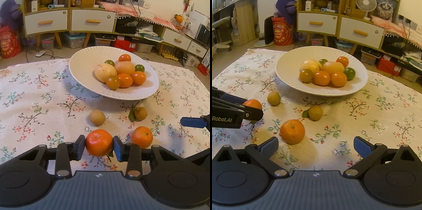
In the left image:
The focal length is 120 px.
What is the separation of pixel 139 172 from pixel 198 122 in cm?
18.1

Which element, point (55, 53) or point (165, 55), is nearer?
point (55, 53)

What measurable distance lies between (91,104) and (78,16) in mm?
908

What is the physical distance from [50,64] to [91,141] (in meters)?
0.258

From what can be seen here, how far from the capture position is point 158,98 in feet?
0.917

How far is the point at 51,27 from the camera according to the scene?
0.771 metres

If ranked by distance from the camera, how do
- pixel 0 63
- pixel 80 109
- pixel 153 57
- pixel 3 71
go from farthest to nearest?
pixel 153 57
pixel 0 63
pixel 3 71
pixel 80 109

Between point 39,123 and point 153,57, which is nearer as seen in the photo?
point 39,123

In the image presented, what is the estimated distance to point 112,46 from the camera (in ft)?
3.639

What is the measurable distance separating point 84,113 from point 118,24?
100.0cm

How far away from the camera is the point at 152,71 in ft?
0.952

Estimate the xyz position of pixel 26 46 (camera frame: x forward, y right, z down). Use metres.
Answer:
(0.932, -0.791, -0.620)

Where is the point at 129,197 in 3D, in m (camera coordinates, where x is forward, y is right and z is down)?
(0.042, 0.012, 0.041)

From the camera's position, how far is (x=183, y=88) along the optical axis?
338 mm

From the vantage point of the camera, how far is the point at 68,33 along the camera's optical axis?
0.930 metres

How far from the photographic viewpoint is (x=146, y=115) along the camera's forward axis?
0.227m

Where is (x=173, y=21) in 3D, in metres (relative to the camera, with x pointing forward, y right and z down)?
(1.067, 0.881, -1.068)

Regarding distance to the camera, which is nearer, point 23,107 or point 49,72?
point 23,107

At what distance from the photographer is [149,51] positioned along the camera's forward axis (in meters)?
1.231

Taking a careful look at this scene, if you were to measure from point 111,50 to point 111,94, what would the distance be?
0.182 metres

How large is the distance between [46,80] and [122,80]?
173 mm

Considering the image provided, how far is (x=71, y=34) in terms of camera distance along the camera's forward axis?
3.063ft

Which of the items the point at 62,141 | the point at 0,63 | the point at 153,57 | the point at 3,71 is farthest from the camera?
the point at 153,57
